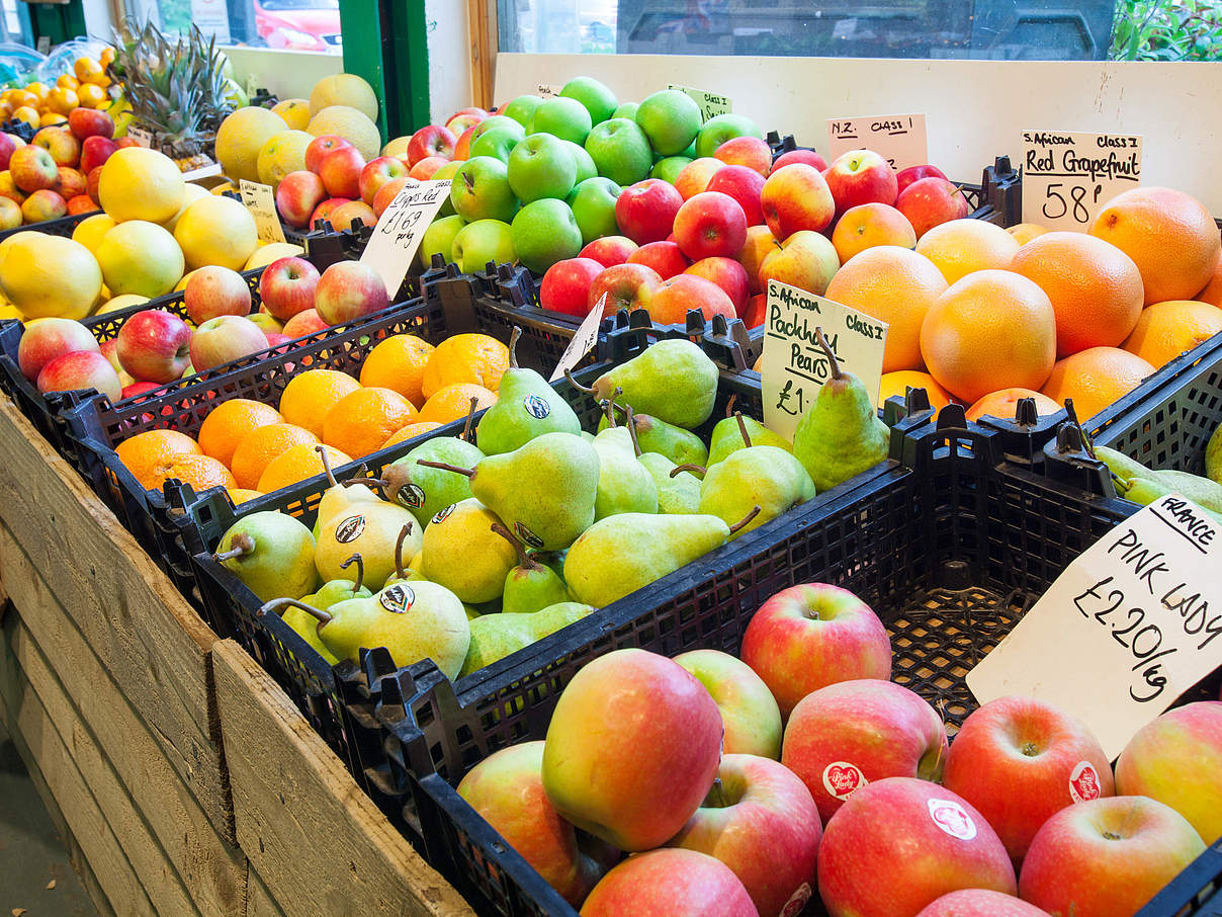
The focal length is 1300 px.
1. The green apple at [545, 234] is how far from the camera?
Approx. 125.4 cm
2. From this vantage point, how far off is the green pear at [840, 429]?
Approx. 78.5 cm
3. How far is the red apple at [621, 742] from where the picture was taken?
Approx. 56.4 cm
